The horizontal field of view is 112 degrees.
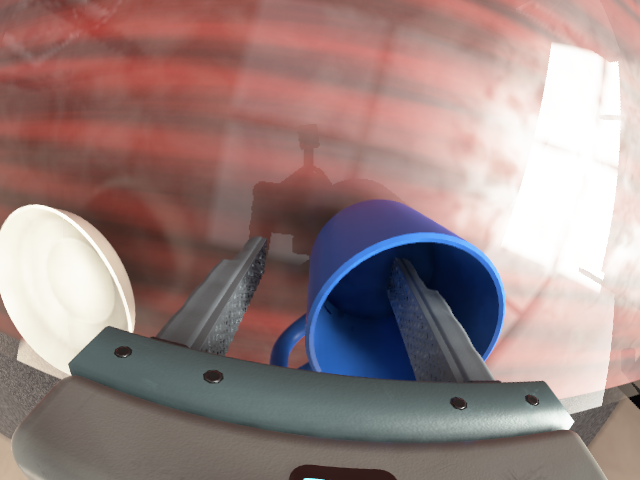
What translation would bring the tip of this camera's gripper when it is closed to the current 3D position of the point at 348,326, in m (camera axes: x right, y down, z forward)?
(0.013, 0.038, -0.007)

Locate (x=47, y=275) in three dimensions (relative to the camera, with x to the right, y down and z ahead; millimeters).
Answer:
(-220, 29, 200)

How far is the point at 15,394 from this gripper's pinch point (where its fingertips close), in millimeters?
2405

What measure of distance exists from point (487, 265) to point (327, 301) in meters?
0.113

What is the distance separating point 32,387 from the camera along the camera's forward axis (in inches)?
48.54

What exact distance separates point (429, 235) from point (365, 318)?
0.379 ft

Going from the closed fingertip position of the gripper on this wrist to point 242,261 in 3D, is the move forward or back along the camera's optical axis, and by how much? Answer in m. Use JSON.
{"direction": "back", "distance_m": 0.048}

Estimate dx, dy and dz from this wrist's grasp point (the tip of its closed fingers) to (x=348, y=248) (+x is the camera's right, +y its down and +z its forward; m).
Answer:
(0.006, -0.013, -0.078)

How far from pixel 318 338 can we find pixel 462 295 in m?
0.082

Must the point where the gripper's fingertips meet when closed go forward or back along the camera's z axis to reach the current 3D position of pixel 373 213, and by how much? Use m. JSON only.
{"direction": "back", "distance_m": 0.049}

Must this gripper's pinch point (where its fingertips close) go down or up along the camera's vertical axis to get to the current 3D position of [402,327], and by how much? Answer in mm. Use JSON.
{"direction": "down", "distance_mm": 28}

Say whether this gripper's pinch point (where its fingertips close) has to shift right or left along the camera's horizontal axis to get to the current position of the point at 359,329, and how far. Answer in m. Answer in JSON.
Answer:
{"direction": "right", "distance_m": 0.020}

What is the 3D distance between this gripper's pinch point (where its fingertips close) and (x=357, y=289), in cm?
2.5

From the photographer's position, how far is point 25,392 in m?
1.251

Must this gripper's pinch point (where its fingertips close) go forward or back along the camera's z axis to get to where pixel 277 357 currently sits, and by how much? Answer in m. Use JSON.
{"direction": "back", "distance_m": 0.033}

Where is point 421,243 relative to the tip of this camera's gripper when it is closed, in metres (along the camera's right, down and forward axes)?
(0.059, -0.014, -0.005)

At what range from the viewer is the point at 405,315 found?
160 millimetres

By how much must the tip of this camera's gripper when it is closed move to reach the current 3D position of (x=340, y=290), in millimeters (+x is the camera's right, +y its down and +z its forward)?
(8, 17, 3)

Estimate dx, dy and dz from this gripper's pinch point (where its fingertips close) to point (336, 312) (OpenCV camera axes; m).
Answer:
(0.005, 0.031, 0.001)

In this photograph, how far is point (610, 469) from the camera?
4.216 feet
